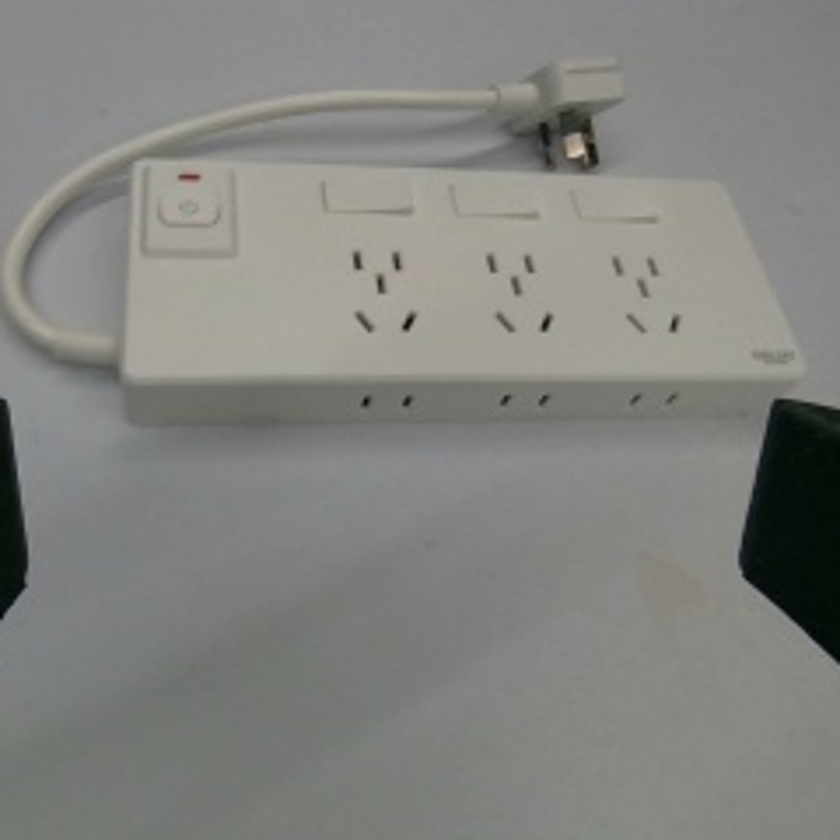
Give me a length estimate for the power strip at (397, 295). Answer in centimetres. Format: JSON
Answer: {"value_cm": 20.8}
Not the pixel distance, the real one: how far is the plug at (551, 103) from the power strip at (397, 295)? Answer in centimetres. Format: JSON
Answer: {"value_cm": 11.4}
